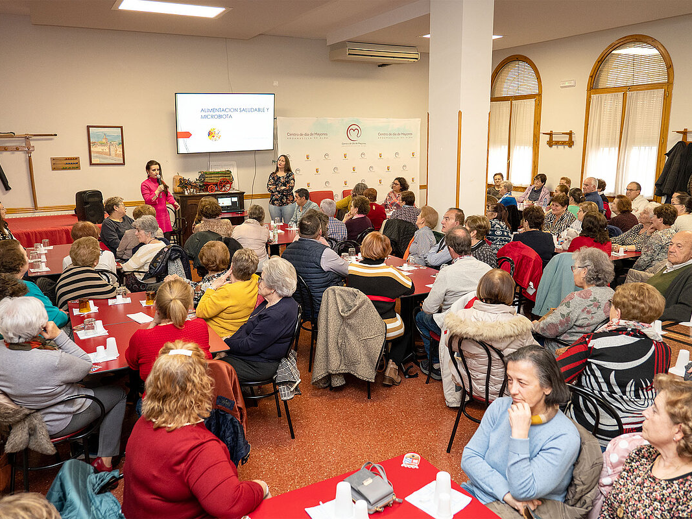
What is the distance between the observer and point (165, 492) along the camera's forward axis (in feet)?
5.97

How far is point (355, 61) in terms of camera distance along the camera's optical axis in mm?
11069

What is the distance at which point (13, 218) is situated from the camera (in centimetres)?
856

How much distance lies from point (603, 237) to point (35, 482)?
15.8ft

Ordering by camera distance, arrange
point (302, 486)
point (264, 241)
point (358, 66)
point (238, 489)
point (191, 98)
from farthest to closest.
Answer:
point (358, 66)
point (191, 98)
point (264, 241)
point (302, 486)
point (238, 489)

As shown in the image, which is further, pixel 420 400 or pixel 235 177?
pixel 235 177

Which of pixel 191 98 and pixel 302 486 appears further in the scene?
pixel 191 98

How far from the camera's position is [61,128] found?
8811mm

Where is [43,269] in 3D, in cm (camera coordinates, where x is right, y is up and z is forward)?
(-287, -10, 522)

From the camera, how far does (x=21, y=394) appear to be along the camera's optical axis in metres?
2.78

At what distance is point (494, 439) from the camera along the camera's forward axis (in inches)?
82.4

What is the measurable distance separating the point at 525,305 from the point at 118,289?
12.8 feet

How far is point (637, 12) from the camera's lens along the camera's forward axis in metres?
8.01

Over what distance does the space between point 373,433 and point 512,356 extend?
70.6 inches

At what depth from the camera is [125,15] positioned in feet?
24.9

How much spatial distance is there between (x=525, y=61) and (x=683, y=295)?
28.4ft

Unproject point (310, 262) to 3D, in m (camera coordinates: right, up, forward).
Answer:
(-0.30, -0.02, 4.56)

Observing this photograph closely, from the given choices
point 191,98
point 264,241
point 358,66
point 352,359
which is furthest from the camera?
point 358,66

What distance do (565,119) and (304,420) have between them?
9.08 metres

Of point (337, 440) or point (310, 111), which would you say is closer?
point (337, 440)

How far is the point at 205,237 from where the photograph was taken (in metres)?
5.65

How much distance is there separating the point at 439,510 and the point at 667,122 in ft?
30.7

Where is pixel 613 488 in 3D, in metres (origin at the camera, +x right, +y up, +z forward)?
(0.92, -0.79, 1.84)
